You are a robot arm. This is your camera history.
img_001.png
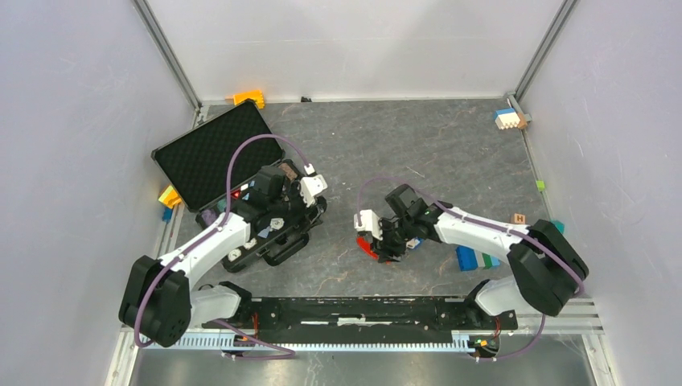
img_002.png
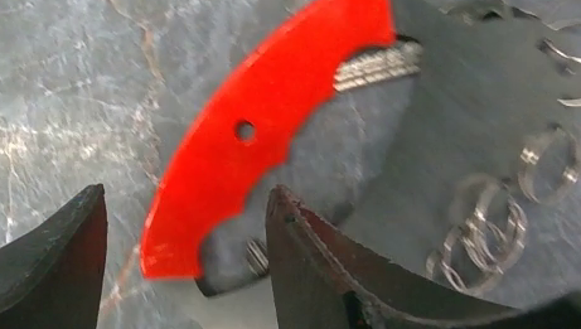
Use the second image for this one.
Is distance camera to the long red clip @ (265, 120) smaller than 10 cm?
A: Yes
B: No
B
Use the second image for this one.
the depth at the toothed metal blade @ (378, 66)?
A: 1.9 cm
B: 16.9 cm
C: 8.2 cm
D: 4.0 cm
B
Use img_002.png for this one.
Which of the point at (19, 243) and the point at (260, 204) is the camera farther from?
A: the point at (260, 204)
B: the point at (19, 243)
A
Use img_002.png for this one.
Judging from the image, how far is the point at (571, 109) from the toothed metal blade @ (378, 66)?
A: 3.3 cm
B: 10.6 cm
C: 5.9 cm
C
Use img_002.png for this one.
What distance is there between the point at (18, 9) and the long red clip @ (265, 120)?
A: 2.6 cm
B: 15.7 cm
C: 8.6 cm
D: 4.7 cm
C
